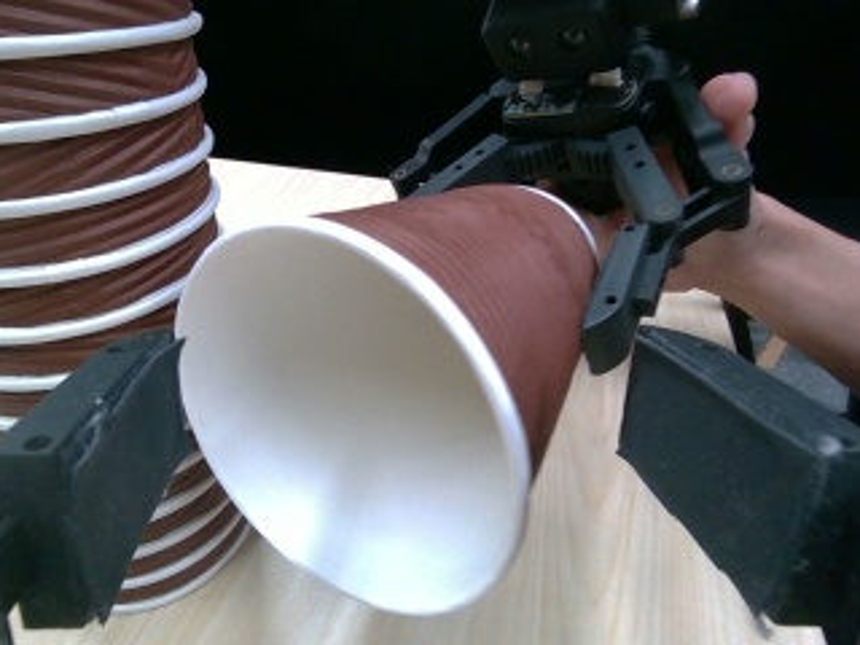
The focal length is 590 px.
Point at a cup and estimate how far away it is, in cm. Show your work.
Pixel: (345, 447)
Edge pixels: (181, 309), (551, 429)
Apparent size = √((551 - 181)² + (429 - 309)²) = 389 px
Actual size ≈ 8.1 cm
Depth = focal length · actual size / apparent size = 590 · 8.1 / 389 = 12.3 cm
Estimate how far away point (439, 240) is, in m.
0.110
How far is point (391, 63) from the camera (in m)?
0.728
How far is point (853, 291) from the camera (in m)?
0.241
